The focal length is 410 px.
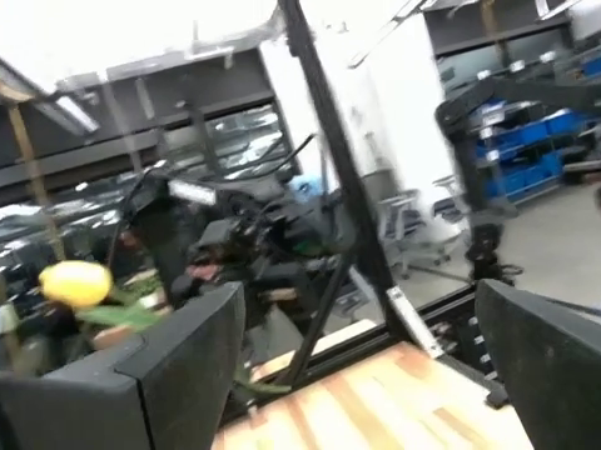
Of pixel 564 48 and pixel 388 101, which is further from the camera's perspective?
pixel 564 48

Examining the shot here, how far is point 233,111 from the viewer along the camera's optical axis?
4.87 m

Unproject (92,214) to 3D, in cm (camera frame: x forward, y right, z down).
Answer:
(433.0, -215.0, -10.9)

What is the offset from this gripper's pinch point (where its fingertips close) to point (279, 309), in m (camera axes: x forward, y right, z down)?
(0.342, -0.039, 0.073)

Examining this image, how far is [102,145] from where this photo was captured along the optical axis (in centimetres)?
438.5

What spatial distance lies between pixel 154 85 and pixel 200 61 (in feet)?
1.97

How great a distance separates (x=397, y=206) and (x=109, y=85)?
338.1 centimetres

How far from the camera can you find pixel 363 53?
175.12 inches

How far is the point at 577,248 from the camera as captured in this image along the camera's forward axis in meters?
3.21

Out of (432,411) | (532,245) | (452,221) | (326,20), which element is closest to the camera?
(432,411)

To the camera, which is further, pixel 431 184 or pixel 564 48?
pixel 564 48

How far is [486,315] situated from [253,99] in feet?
16.59

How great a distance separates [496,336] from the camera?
9.2 cm

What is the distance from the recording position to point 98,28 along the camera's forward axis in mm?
3711

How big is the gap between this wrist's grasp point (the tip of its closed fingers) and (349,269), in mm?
668

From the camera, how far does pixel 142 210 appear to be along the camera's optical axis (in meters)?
0.65

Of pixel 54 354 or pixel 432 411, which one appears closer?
pixel 432 411

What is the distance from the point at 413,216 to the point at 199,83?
9.535ft

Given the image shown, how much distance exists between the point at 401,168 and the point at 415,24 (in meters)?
1.63

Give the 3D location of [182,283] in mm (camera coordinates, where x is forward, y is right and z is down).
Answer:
(508, -144, 72)

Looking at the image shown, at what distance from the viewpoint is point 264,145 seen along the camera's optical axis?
4900 mm

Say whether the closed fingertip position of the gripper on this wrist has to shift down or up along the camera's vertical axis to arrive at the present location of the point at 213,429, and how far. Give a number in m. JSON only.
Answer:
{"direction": "down", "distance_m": 0.024}

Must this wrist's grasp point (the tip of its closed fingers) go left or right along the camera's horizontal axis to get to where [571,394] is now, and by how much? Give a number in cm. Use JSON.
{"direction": "right", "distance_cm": 3.1}

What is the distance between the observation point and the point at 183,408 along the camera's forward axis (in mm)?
74

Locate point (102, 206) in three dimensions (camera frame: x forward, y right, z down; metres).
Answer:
(4.367, -2.065, -0.188)

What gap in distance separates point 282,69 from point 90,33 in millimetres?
2009

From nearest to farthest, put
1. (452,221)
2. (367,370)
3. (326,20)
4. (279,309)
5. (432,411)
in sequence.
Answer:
(279,309), (432,411), (367,370), (452,221), (326,20)
